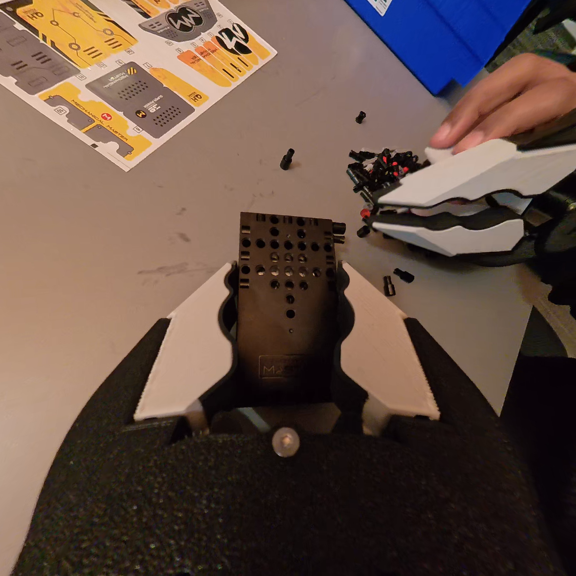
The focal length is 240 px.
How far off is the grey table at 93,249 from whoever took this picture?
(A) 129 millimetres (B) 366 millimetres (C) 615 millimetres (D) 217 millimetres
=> (A)
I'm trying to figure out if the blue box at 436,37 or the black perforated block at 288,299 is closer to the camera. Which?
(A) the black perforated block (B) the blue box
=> (A)
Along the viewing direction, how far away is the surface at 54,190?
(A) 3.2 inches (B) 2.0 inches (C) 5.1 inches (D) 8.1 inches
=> (C)
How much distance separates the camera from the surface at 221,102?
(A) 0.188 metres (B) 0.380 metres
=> (A)
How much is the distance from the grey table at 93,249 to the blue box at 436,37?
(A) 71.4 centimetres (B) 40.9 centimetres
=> (B)
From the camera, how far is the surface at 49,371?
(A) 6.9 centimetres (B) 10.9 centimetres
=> (B)
